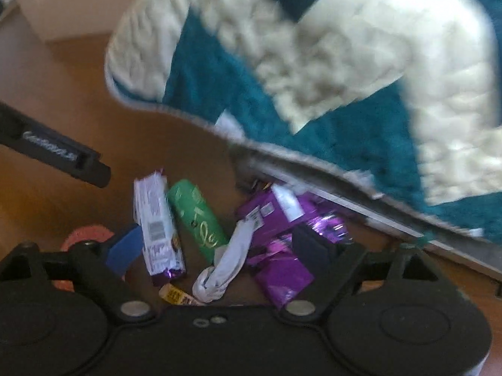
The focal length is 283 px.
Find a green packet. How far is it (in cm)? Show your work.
Pixel: (196, 216)
Edge pixels: (185, 228), (212, 212)
Apparent size = sqrt((212 - 185)^2 + (228 - 212)^2) = 31 px
Actual size ≈ 4.7 cm
Distance from the camera = focal length * actual size / apparent size = 283 * 4.7 / 31 = 42.9 cm
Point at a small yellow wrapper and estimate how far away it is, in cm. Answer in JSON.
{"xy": [176, 295], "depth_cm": 38.6}
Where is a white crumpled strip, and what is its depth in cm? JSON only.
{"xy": [225, 267], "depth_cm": 35.4}
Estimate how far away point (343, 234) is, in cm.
35.2
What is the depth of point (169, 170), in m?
0.505
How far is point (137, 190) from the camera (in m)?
0.450
